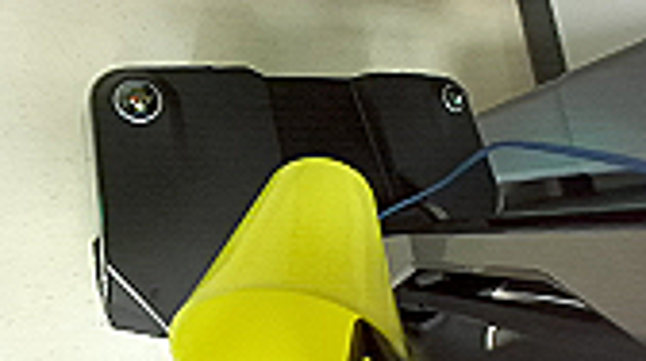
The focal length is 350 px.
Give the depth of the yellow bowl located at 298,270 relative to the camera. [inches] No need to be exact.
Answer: 4
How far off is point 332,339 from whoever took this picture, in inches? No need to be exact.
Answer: 5
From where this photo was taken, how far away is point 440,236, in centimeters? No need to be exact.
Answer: 29
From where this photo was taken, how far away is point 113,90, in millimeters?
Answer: 423
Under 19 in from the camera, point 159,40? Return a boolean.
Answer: false
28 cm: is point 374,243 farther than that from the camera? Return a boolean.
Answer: false
